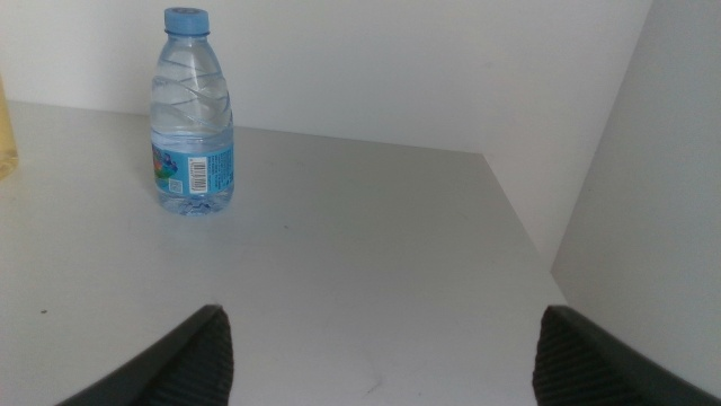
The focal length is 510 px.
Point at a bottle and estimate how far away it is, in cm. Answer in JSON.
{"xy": [192, 114], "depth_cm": 40.6}
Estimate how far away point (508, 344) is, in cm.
34.9
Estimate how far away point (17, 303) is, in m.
0.327
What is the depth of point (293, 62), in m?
0.605
